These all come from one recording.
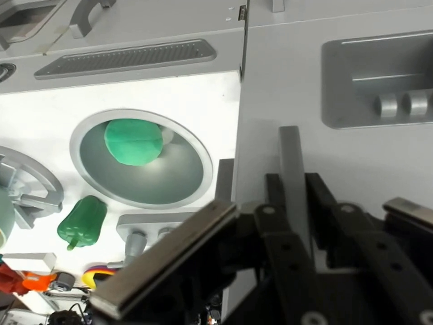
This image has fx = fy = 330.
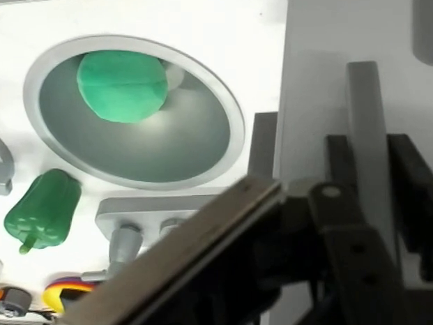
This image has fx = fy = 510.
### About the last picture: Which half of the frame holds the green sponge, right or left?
Left

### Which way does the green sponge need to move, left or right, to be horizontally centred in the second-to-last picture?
Right

